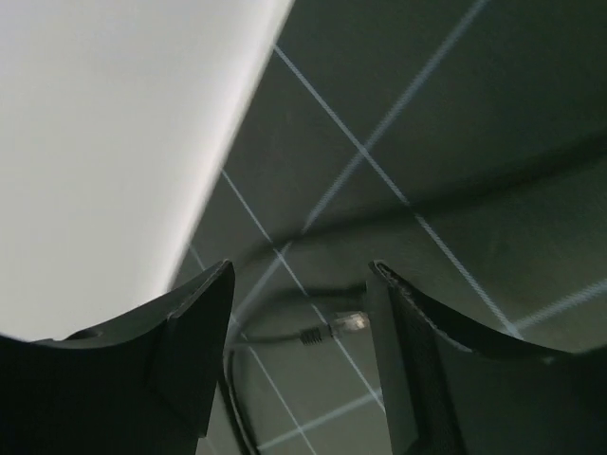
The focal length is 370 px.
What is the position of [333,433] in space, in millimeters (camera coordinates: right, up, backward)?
(21, -154, -275)

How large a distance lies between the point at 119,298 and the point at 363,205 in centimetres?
29.0

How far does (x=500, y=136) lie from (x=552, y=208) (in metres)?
0.034

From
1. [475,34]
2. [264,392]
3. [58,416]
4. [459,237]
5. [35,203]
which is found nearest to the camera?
[58,416]

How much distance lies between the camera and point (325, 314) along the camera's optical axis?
0.250 meters

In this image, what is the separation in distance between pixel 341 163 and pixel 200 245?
0.195 metres

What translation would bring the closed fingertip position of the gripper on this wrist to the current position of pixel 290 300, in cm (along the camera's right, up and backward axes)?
(-0.8, -3.5, -12.3)

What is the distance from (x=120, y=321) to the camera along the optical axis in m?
0.085

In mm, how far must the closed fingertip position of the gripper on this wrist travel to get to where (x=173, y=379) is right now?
72

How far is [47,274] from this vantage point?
10.99 inches

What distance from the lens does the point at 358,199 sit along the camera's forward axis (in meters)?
0.207

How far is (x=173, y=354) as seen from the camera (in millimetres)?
84

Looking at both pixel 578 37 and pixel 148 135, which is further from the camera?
pixel 148 135

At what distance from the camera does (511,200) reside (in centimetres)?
15.1

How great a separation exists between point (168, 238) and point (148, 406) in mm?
279

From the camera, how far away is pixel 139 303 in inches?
16.44

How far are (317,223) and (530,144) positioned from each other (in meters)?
0.125

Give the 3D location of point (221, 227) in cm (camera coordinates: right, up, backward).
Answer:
(-7.1, 0.0, -31.8)

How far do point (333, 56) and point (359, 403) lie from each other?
215 mm

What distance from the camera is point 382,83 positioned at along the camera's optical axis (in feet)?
0.591

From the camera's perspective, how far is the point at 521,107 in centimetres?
14.1

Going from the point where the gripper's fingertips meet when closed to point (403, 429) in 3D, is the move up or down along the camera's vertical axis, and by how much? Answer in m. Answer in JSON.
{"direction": "down", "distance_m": 0.036}

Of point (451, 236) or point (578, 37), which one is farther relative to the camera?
point (451, 236)

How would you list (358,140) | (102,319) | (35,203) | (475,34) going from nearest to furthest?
(475,34)
(358,140)
(35,203)
(102,319)

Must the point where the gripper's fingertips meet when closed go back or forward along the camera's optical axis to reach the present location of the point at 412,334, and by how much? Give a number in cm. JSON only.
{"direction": "back", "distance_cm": 5.8}

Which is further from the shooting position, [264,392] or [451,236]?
[264,392]

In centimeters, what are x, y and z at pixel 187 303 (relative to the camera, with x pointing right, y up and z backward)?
(-3.1, -2.0, -9.8)
